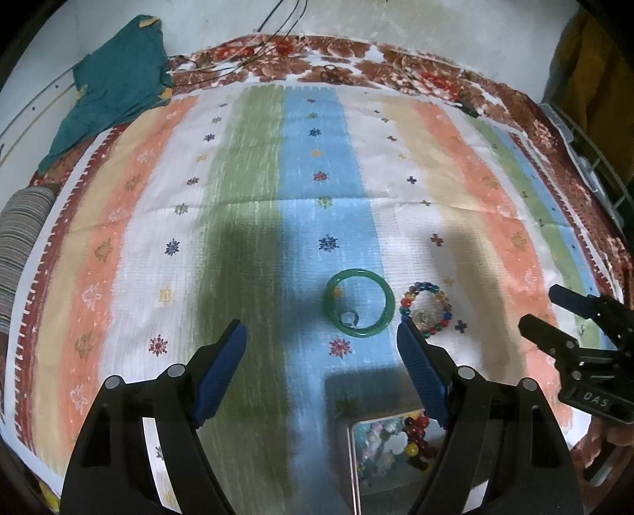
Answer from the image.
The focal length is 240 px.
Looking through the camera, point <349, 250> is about two hundred seventy-five millimetres away.
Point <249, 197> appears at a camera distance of two hundred ninety-nine millimetres.
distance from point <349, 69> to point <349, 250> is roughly six hundred fifteen millimetres
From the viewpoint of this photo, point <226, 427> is one hundred sixty-nine millimetres away.
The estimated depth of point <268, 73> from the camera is five hundred eight millimetres.
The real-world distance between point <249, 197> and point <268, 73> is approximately four hundred eighty-one millimetres.
